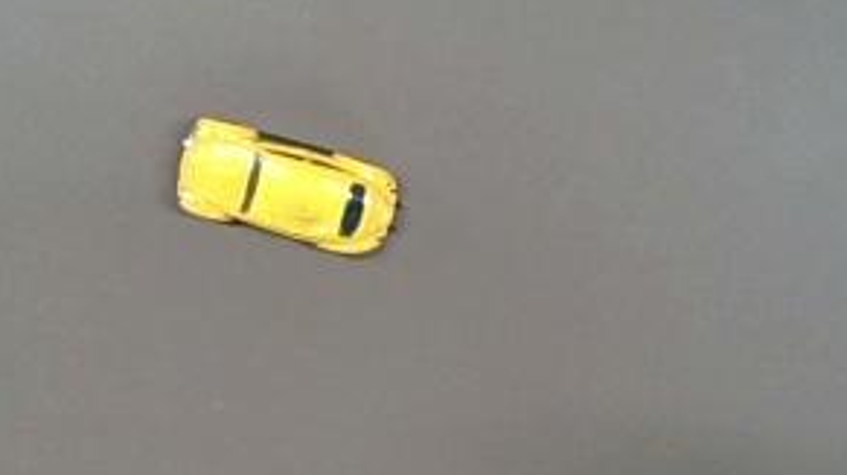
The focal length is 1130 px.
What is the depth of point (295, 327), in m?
0.580
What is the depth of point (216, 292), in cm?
57.8
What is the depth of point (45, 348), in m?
0.586
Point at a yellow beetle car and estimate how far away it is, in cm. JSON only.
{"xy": [254, 179], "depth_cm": 53.2}
